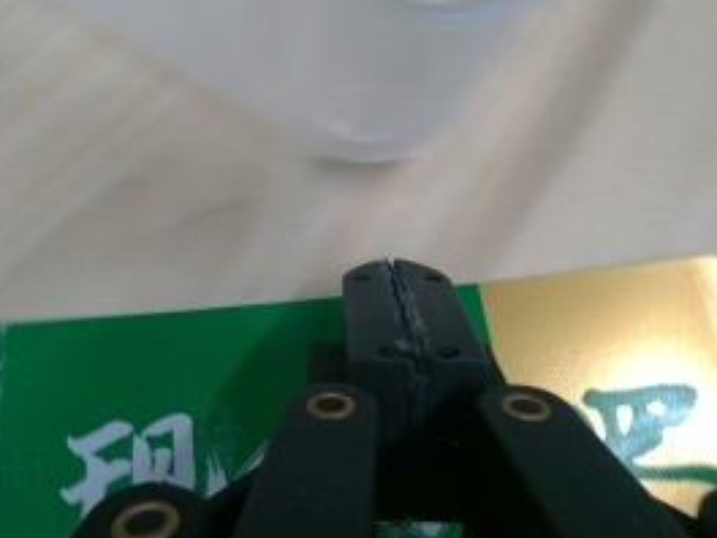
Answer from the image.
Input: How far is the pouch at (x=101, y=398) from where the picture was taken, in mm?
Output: About 88 mm
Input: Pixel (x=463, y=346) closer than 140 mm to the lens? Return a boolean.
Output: True
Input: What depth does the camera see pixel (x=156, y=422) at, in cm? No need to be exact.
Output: About 9 cm
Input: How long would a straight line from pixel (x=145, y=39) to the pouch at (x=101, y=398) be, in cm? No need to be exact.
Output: About 9 cm
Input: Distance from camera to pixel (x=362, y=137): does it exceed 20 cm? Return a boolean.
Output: False
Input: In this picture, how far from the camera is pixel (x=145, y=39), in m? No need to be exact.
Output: About 0.13 m
